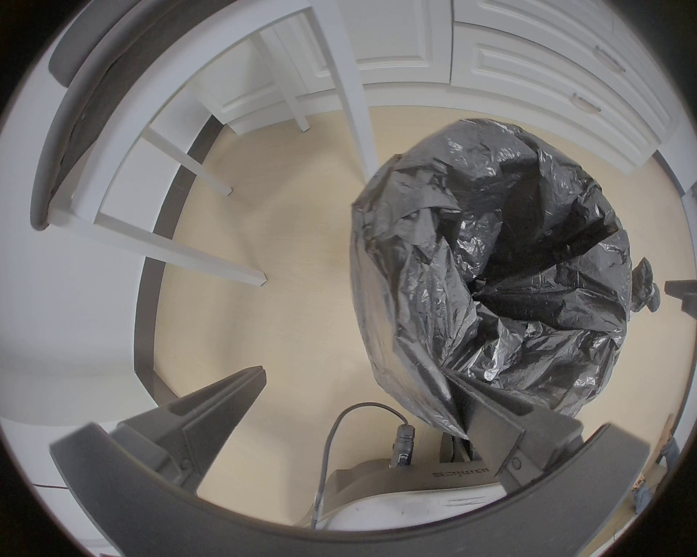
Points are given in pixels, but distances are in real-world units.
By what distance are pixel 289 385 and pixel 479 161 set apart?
1.539 ft

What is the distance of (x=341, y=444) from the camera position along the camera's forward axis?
314 millimetres

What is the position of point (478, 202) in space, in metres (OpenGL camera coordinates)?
(0.108, 0.064, -0.130)

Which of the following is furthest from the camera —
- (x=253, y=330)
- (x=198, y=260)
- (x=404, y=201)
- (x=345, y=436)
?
(x=253, y=330)

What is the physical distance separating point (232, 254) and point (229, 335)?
0.730 feet

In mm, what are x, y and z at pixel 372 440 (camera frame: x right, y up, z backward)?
(49, -321, -302)

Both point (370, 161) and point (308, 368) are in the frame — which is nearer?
point (370, 161)

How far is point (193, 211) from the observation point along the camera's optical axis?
1.927ft

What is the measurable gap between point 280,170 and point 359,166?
0.782 ft

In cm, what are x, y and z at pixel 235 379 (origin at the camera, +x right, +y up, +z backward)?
(-5.3, -4.7, -7.4)

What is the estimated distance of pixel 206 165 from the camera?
64.2cm

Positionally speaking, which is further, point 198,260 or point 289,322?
point 289,322

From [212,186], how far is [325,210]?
1.297ft

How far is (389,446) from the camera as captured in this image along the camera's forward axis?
291 mm

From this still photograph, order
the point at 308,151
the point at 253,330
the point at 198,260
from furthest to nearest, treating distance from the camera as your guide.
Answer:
the point at 308,151 → the point at 253,330 → the point at 198,260

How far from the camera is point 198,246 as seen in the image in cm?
53.1

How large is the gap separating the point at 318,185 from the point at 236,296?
1.157 ft

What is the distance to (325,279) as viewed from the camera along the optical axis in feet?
1.269

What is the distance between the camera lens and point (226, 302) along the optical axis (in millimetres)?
453

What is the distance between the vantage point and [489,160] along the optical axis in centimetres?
10.6

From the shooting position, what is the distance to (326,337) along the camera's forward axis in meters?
0.365

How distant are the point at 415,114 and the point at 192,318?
908 millimetres
